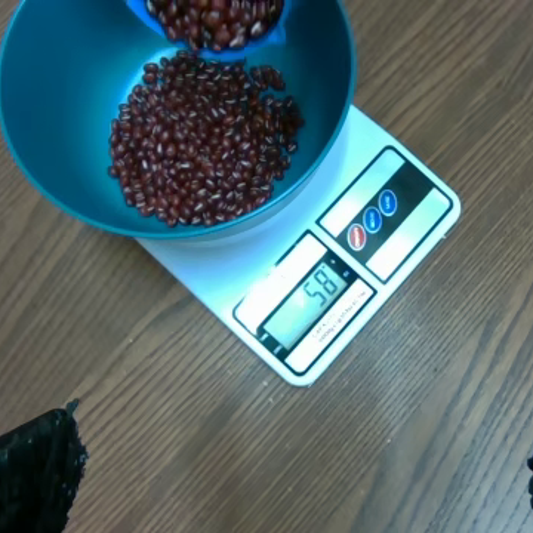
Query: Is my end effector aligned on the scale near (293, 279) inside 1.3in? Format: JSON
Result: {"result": false}
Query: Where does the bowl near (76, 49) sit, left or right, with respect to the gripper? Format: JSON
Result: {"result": "left"}
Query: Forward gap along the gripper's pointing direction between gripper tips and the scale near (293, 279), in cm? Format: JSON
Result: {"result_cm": 18.0}
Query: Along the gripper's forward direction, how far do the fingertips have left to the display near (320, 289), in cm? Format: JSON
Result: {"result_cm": 17.8}
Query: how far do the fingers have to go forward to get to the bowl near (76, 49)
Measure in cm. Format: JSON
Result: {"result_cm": 21.3}
